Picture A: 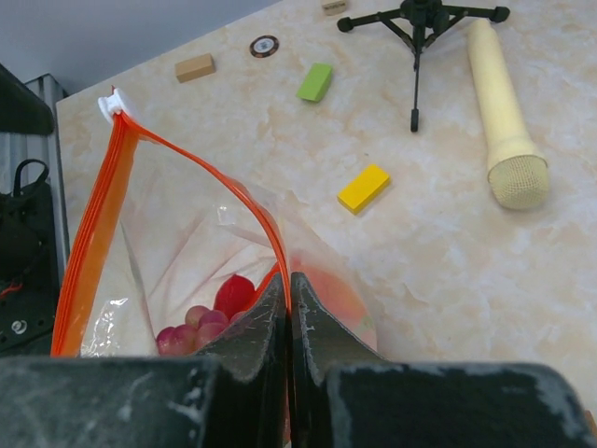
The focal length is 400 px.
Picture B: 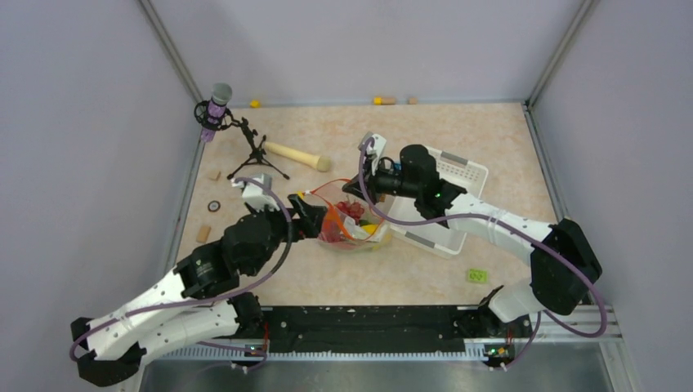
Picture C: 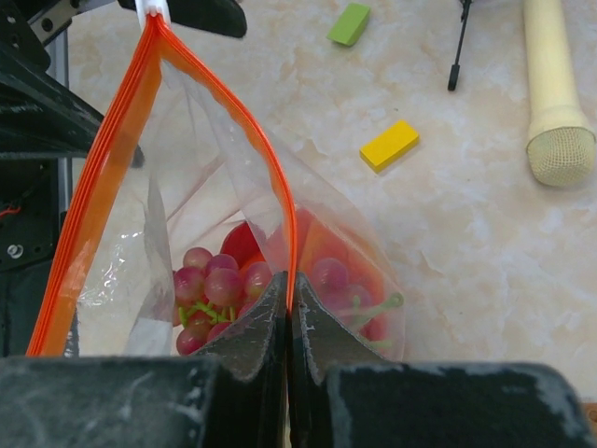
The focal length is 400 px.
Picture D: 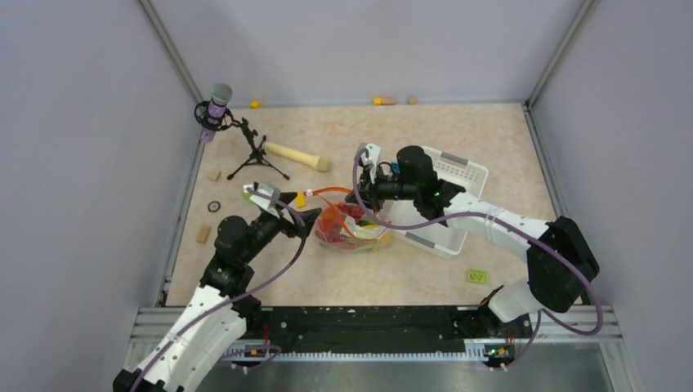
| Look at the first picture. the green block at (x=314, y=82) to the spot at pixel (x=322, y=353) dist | 432 millimetres |
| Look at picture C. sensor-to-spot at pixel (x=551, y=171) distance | 312 millimetres |
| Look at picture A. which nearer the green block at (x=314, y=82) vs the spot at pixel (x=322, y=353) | The spot at pixel (x=322, y=353) |
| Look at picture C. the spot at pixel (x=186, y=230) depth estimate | 358 millimetres |
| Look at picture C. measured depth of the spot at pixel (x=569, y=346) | 288 millimetres |
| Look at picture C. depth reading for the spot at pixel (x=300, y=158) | 387 millimetres |
